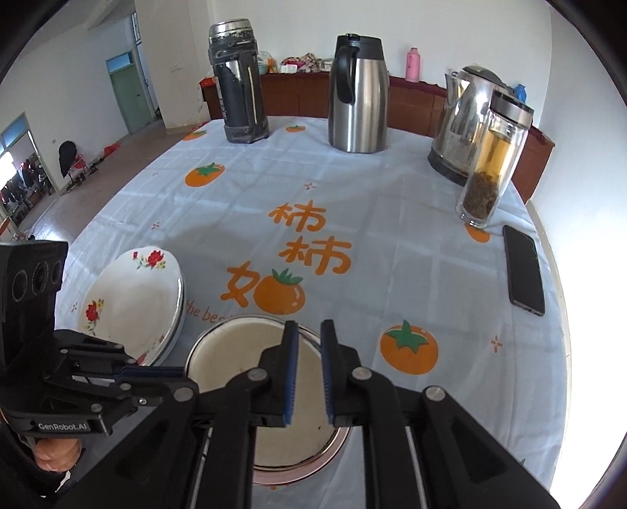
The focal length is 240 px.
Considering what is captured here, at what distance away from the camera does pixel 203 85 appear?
1880 mm

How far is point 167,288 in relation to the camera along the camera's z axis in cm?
24.5

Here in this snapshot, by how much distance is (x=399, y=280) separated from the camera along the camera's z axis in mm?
262

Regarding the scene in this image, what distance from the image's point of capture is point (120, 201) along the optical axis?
43.7cm

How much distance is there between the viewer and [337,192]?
0.367 m

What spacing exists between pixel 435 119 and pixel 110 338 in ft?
7.422

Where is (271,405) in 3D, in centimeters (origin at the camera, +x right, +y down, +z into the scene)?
(-1.1, 4.4, 6.8)

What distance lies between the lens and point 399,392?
71mm

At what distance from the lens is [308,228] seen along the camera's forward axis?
0.321m

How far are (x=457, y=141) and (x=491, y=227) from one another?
18.1 cm

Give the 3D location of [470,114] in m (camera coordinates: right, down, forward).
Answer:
(0.302, -0.282, 0.295)

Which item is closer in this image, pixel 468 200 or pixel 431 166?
pixel 468 200

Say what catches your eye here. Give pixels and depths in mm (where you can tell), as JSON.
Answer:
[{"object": "phone", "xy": [523, 269]}, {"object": "table", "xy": [392, 188], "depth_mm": 372}, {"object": "stacked plates", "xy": [133, 297], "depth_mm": 259}]

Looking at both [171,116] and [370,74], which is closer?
[370,74]

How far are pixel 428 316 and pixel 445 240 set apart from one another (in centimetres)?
12.7

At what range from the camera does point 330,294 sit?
0.257 m

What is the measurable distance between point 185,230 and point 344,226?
243mm

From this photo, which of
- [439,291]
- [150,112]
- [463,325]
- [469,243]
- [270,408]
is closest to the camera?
[270,408]
